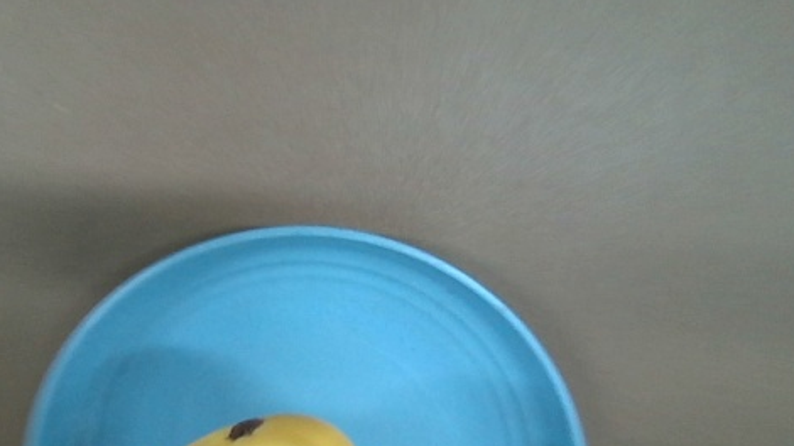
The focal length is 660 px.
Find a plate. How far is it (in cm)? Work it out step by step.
Pixel: (350, 328)
Endpoints: (40, 392), (583, 442)
Apparent size = √((583 − 40)² + (442 − 392)²) = 545 px
True size ≈ 18.5 cm
Distance from the camera = focal length × true size / apparent size = 660 × 18.5 / 545 = 22.4 cm
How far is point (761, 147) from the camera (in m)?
0.220
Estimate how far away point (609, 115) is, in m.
0.220
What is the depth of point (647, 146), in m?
0.221
